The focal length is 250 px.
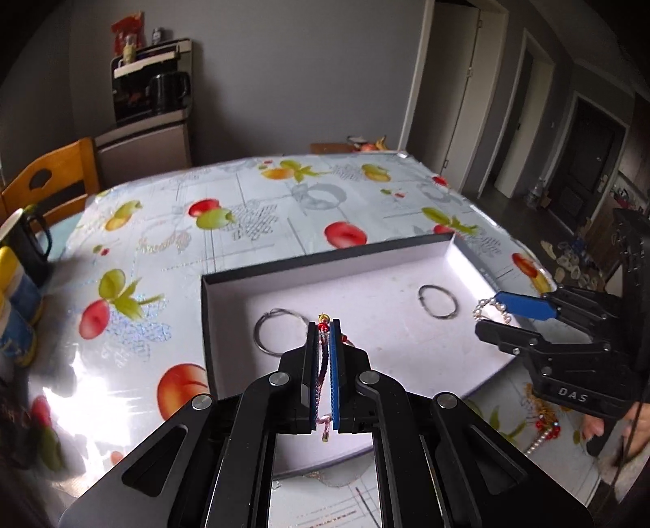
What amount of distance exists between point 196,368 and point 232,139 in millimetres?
1259

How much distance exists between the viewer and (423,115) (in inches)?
68.13

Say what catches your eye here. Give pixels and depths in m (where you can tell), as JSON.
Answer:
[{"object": "glossy fruit-print cloth", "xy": [252, 219], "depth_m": 0.328}, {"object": "pearl strand", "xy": [544, 434]}]

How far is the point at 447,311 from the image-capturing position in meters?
0.245

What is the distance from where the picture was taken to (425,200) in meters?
0.421

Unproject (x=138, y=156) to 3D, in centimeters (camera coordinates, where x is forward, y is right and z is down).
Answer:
(67.3, -69.9, -41.9)

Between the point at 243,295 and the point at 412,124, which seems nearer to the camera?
the point at 243,295

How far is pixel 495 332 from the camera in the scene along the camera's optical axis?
143 mm

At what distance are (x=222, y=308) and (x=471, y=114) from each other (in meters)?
2.418

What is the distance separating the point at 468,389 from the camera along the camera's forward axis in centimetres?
18.4

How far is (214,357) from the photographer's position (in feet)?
0.561

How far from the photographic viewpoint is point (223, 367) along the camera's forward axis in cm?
18.0

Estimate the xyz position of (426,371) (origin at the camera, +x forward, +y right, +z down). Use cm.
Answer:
(19.6, 9.0, 9.1)

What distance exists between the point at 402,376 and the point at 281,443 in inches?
4.44

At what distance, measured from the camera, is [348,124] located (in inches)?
50.94

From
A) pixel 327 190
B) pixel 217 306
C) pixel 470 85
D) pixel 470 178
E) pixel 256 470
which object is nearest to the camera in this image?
pixel 256 470

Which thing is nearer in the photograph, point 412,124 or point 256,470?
point 256,470

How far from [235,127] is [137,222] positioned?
3.354ft
